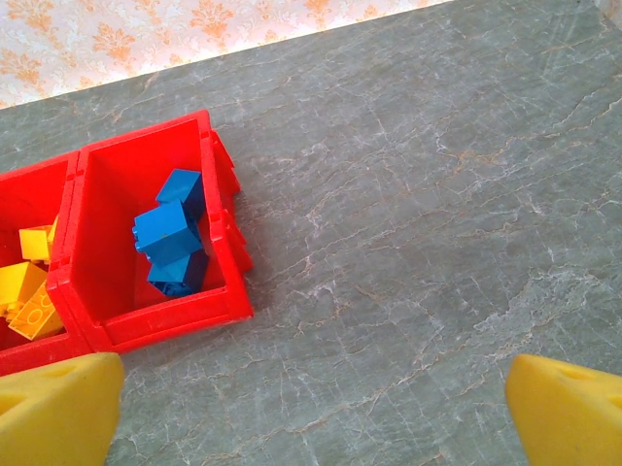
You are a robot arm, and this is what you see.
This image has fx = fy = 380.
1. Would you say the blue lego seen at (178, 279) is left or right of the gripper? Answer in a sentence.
I'm going with left.
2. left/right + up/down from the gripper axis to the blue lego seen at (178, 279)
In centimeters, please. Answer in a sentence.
In the gripper's own frame, pointing the fingers straight at the blue lego seen at (178, 279) calls for a shift of 10.8 cm left and 9.3 cm down.
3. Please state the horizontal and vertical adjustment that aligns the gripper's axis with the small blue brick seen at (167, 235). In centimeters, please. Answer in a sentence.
It's 11.0 cm left and 5.5 cm down in the gripper's frame.
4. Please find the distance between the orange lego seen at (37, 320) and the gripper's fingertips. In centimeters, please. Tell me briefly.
Roughly 32.2 cm.
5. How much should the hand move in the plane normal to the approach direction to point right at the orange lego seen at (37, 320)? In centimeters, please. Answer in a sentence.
To center the orange lego seen at (37, 320) on the tool axis, the gripper moves 23.2 cm left and 13.3 cm down.
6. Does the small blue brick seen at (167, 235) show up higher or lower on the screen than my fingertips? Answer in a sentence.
In the picture, the small blue brick seen at (167, 235) appears higher than the fingertips.
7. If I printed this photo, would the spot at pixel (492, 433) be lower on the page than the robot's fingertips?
Yes.
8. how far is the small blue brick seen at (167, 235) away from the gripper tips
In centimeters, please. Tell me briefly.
22.2 cm in a straight line.
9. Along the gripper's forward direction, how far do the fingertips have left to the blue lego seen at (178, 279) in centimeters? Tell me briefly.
Roughly 18.3 cm.
